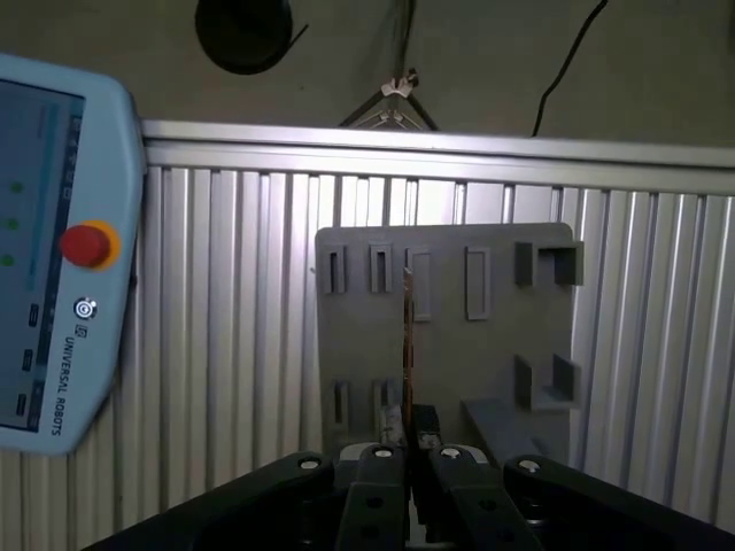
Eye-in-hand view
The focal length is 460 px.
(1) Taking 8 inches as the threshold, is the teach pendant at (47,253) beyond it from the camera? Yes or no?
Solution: yes
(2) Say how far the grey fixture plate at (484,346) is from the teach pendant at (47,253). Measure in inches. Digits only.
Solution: 13.6
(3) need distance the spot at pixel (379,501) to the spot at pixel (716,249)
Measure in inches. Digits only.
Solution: 15.9
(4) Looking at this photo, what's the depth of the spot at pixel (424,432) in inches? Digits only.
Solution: 5.4
